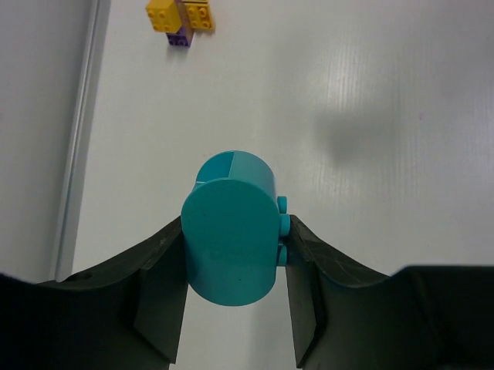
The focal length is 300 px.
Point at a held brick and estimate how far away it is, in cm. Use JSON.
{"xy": [232, 239], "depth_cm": 11.6}
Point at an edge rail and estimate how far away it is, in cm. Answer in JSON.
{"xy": [81, 131], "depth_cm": 46.2}
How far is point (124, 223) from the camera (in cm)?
40.4
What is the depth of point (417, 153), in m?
0.320
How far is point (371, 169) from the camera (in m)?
0.330
